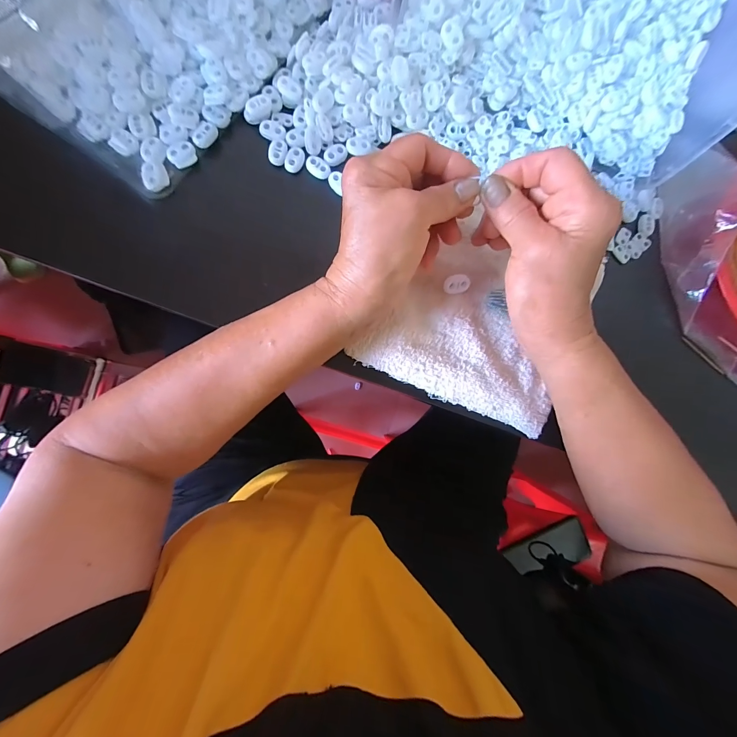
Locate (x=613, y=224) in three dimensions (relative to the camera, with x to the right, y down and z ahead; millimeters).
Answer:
(138, -81, 181)

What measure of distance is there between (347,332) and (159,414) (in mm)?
138

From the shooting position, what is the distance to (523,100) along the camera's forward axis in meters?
0.304

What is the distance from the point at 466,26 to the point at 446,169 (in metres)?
0.180

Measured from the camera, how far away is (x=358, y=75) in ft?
0.915

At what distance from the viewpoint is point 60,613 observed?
0.496ft

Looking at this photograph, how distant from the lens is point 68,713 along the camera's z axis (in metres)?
0.128

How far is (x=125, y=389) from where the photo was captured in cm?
22.4

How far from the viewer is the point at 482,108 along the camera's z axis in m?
0.300

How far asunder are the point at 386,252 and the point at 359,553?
0.208m

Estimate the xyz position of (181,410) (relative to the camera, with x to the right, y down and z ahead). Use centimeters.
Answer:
(-12.8, 2.8, 21.9)

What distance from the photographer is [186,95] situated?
0.863ft

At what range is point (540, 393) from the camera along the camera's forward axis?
27.6cm

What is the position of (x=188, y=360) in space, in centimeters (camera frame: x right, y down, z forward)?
(-12.3, -0.6, 21.9)

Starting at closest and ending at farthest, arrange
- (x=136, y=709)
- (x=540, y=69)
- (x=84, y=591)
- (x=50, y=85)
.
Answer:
1. (x=136, y=709)
2. (x=84, y=591)
3. (x=50, y=85)
4. (x=540, y=69)

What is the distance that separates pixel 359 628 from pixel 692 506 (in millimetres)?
247

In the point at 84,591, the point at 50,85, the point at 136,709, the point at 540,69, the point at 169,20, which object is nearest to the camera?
the point at 136,709

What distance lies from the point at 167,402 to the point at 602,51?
0.464 meters

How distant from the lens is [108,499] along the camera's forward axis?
0.634 feet

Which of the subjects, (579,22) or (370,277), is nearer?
(370,277)

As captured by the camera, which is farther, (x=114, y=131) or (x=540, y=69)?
(x=540, y=69)

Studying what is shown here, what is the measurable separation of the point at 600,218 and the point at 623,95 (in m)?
0.231

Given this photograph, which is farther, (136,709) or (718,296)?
(718,296)
